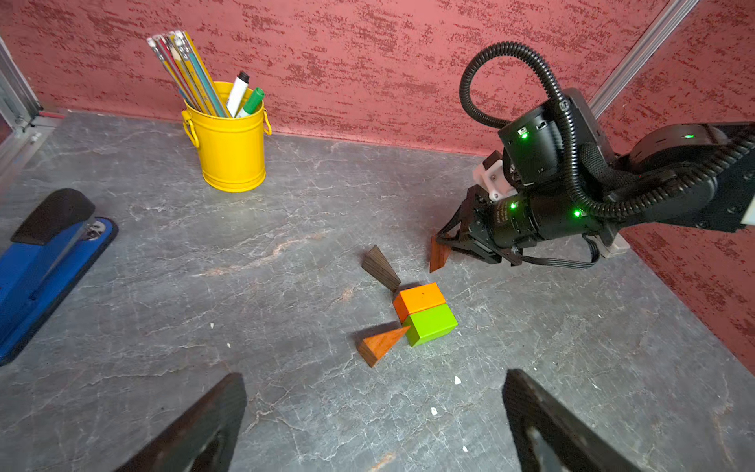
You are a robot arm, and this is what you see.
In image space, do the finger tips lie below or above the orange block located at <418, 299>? In the image, the finger tips are below the orange block located at <418, 299>.
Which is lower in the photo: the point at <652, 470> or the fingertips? The point at <652, 470> is lower in the photo.
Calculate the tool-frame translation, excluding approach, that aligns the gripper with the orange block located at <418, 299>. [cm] Aligning the claw with the orange block located at <418, 299> in the end effector's frame takes 5.7 cm to the right and 14.0 cm down.
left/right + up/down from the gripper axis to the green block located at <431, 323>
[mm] The alignment correction needed for the green block located at <431, 323> in gripper coordinates is 70 mm to the right and 154 mm down.
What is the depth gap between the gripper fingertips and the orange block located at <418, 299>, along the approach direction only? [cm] About 21.2 cm.
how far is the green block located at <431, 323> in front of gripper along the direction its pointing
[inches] 7.3 in ahead.
